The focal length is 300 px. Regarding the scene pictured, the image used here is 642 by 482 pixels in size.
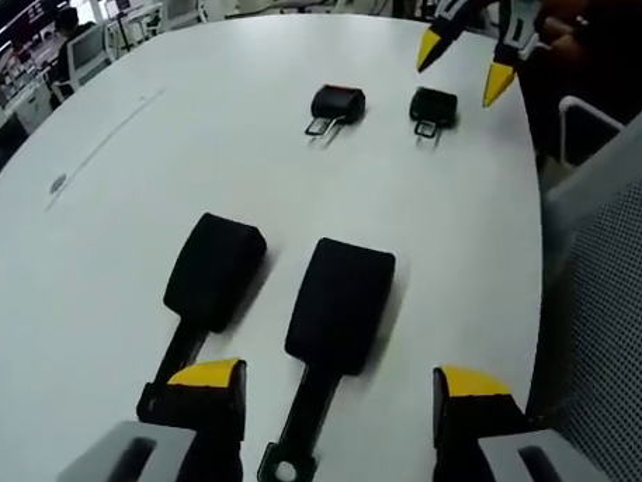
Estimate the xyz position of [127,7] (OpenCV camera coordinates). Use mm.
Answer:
(-2294, -2605, 2075)

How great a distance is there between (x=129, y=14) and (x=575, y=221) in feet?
12.606

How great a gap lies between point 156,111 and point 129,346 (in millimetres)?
344

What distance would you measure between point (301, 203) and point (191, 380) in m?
0.173

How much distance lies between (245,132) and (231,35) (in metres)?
0.471

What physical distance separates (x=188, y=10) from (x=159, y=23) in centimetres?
32.5

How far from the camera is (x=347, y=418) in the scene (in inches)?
5.88

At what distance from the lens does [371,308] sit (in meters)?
0.156

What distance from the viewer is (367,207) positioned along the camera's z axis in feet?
0.761

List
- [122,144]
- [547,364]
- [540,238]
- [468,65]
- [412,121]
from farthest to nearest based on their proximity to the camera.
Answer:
1. [468,65]
2. [122,144]
3. [412,121]
4. [540,238]
5. [547,364]

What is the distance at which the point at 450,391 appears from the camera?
0.086 meters

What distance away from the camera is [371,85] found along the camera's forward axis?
1.133 ft

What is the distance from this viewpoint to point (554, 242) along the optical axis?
0.659 ft

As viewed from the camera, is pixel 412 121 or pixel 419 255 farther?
pixel 412 121

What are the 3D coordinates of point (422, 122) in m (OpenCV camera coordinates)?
(0.108, -0.126, 0.289)

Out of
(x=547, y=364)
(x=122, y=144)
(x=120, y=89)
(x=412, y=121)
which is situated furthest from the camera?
(x=120, y=89)

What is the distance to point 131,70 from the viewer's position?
1.771ft

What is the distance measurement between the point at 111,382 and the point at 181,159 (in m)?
0.230

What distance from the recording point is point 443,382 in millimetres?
91

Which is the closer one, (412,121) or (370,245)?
(370,245)

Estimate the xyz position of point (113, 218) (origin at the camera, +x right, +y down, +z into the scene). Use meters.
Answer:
(-0.215, -0.020, 0.253)

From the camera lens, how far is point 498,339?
6.44 inches

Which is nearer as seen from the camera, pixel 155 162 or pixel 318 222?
pixel 318 222
